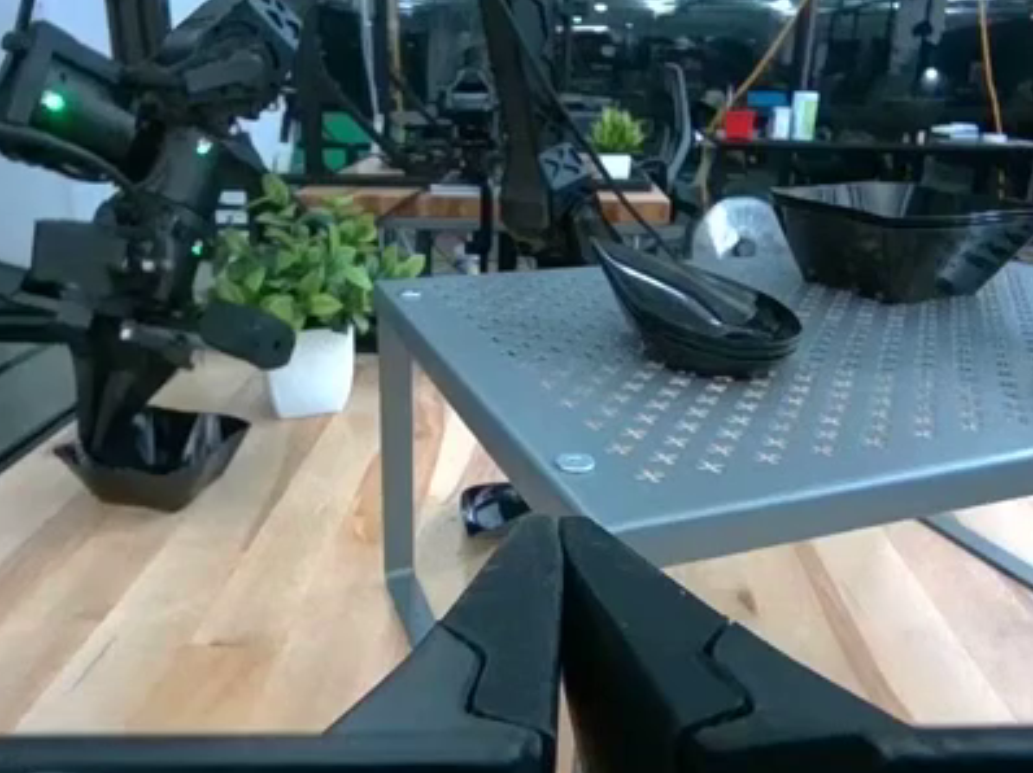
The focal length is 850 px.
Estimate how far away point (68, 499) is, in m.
0.498
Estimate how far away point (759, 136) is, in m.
3.810
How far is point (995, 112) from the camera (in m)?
4.071
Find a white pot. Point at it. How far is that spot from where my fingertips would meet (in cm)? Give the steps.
Where the fingertips would meet: at (577, 568), depth ≈ 10.9 cm
White pot: at (310, 385), depth ≈ 59.2 cm
Forward = object depth - fingertip depth = 59.2 - 10.9 = 48.3 cm
Right of the fingertips ≈ -14.0 cm
Down from the fingertips ≈ -4.6 cm
Distance = √(forward² + right² + down²) = √(48.3² + (-14.0)² + (-4.6)²) = 50.5 cm
